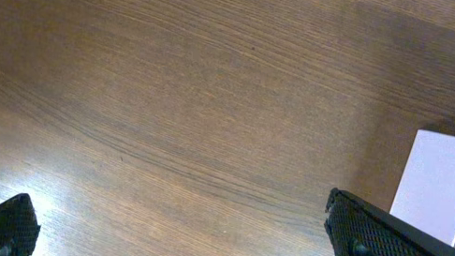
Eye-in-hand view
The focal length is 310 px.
Q: To center the gripper on the container @ (446,187), go left or right? Return JSON.
A: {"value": "right"}
Q: Along the approach vector, what's the offset from the TCP to the container @ (446,187)? Give it in mm. A rough figure will do. Return JSON.
A: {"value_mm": 144}
